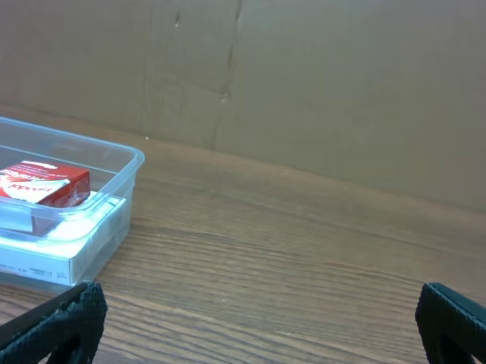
1. I need to know whether the white box located at x=53, y=261 is less than 44 cm from the hand's fingertips. Answer yes or no.
yes
